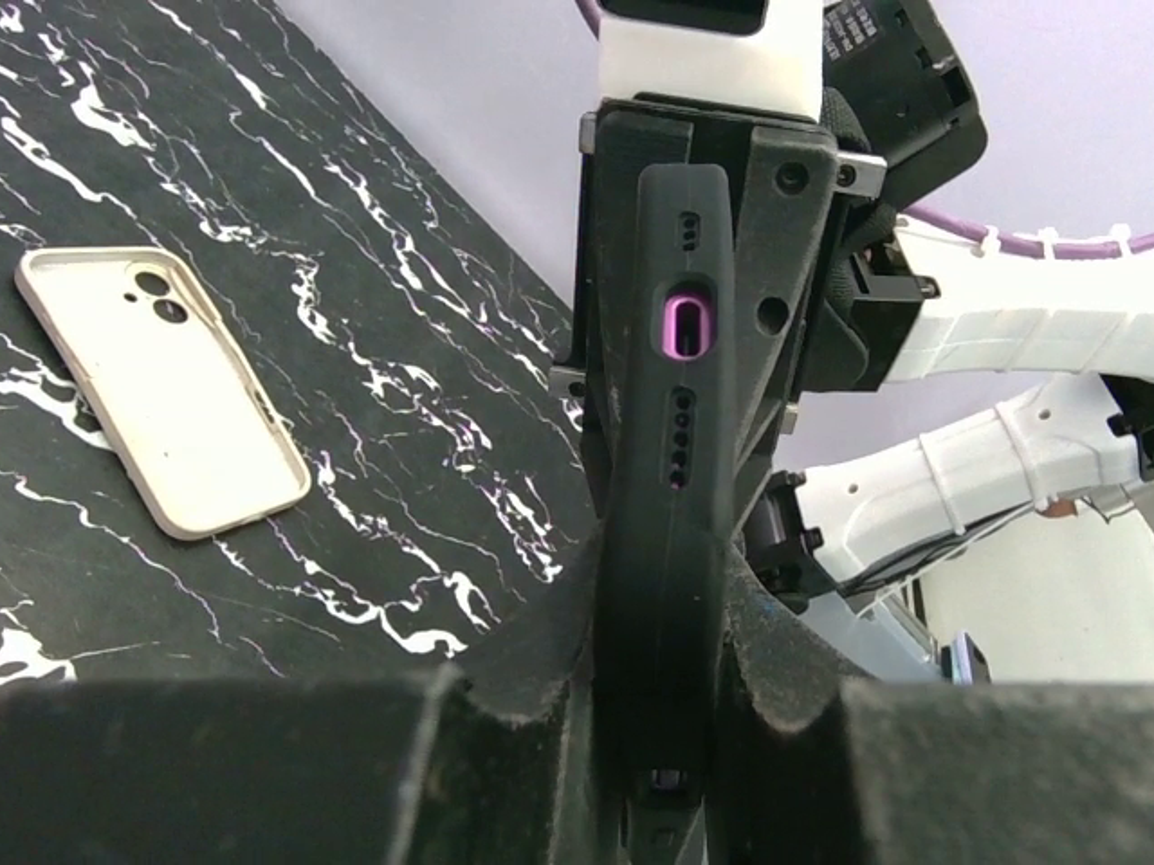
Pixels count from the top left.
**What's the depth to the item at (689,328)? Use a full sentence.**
The item at (689,328) has a depth from the camera of 9.1cm.

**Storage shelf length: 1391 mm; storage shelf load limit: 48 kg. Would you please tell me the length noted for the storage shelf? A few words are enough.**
1391 mm

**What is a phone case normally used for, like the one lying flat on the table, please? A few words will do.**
Protecting a phone

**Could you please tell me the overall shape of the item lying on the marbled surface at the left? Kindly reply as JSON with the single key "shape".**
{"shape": "rounded rectangle"}

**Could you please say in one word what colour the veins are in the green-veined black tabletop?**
White

